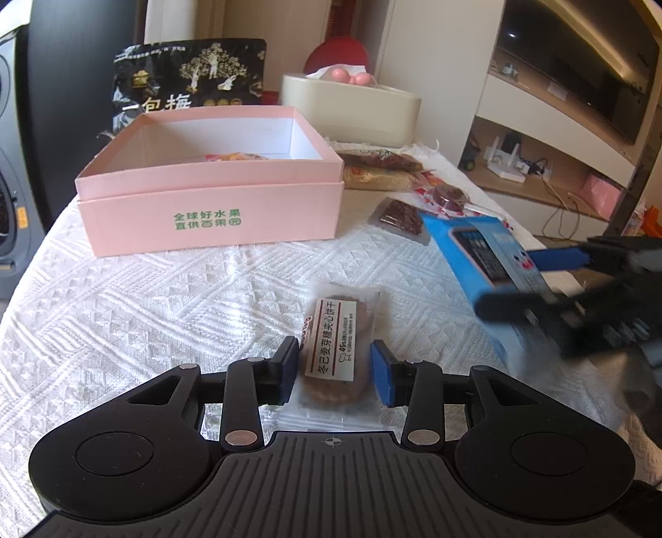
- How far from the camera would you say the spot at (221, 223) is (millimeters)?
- 207 millimeters
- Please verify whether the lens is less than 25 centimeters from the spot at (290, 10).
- No
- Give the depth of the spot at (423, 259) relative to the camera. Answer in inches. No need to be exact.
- 10 inches
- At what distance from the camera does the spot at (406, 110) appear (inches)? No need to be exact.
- 18 inches
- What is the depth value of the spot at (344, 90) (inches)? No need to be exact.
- 16 inches
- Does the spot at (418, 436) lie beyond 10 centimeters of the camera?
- No
